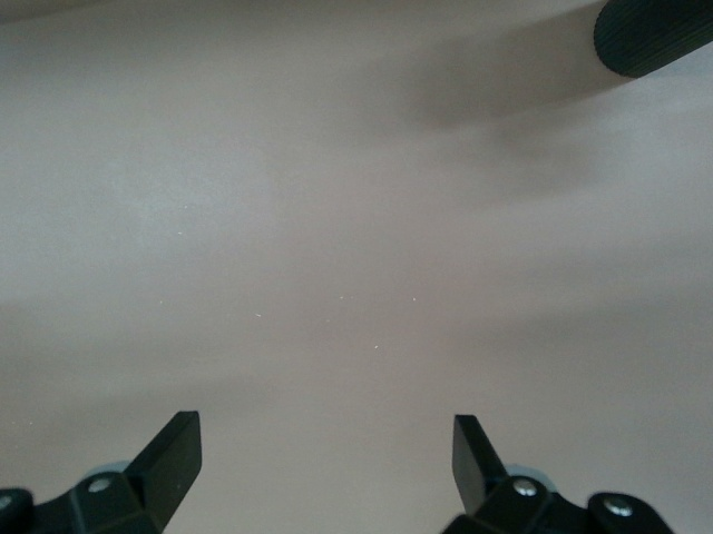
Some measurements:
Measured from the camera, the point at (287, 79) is 50.9 centimetres away.
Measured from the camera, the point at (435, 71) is 49.7 centimetres away.
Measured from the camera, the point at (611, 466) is 55.5 centimetres away.
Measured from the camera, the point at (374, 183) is 52.1 centimetres away.
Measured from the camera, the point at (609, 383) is 53.9 centimetres away.
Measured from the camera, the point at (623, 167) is 50.0 centimetres away.
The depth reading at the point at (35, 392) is 59.1 centimetres.
